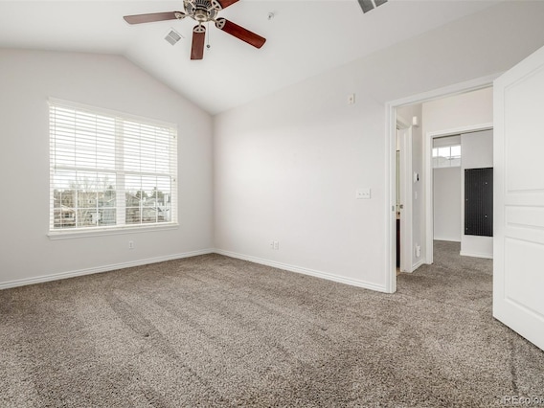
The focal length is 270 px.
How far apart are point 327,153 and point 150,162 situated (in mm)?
2941

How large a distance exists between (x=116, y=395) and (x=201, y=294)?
63.4 inches

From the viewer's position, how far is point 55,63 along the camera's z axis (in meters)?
3.50

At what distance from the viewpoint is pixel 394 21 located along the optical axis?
275 cm

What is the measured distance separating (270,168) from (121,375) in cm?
333

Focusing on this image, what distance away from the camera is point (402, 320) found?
2.41 metres

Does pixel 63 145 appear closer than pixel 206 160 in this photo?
Yes

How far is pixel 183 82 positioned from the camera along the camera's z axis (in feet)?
14.7

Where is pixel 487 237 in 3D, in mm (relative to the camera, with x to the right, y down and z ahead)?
(3832, 590, 5052)

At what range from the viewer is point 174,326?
2243mm

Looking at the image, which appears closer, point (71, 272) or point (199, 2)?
point (199, 2)

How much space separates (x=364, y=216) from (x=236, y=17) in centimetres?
269

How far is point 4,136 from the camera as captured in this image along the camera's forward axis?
3130 millimetres

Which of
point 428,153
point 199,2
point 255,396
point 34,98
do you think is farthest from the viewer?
point 428,153

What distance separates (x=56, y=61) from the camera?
3.51 m

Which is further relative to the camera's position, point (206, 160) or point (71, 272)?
point (206, 160)

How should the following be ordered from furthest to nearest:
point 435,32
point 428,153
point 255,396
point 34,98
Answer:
point 428,153 > point 34,98 > point 435,32 > point 255,396

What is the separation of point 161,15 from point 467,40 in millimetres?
2775

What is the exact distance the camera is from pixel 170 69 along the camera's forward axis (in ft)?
13.8

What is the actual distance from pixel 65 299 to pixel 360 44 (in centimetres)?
426

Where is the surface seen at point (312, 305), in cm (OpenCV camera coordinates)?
(40, 100, 273)

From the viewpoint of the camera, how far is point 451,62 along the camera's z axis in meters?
2.68

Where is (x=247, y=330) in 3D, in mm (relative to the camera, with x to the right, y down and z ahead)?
(-200, 1015, 2174)
